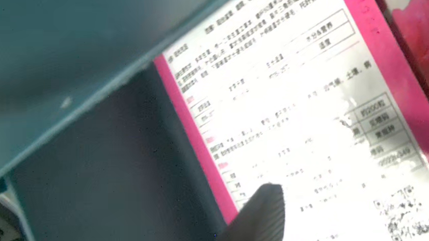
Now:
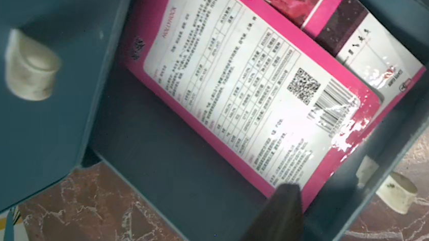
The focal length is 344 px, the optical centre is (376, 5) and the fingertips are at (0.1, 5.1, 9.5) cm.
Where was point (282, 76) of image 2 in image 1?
[373, 179]
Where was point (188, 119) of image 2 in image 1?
[193, 135]
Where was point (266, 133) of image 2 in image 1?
[302, 236]
